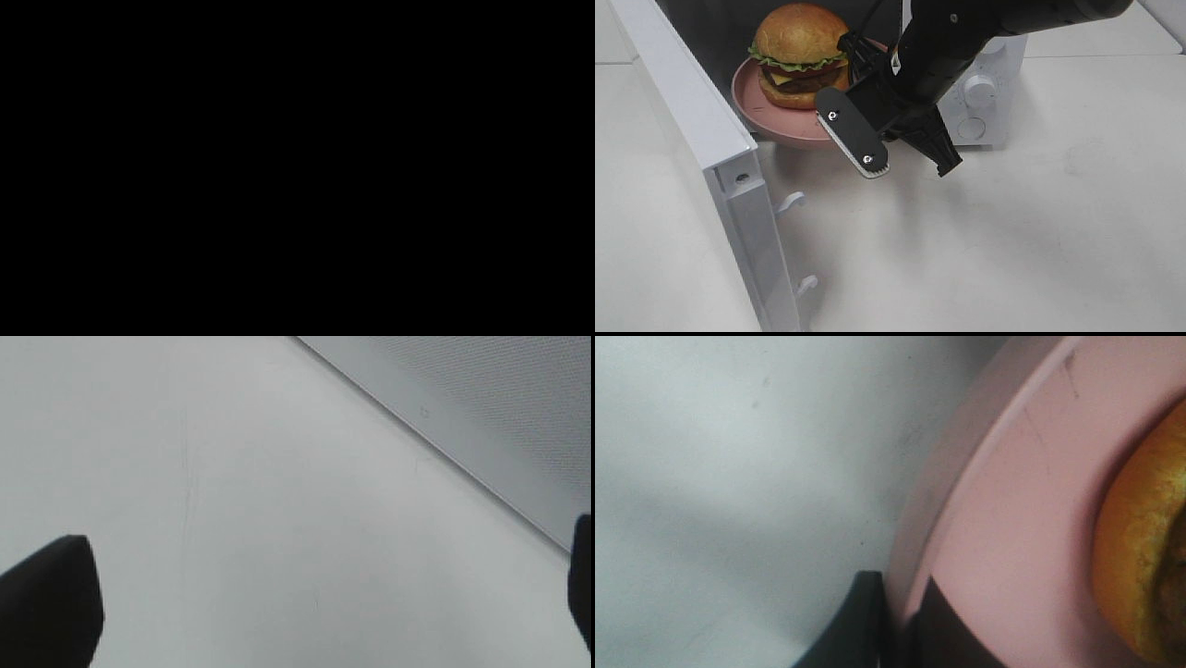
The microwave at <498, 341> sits 34 cm from the camera.
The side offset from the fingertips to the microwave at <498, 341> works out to 10 cm to the right.
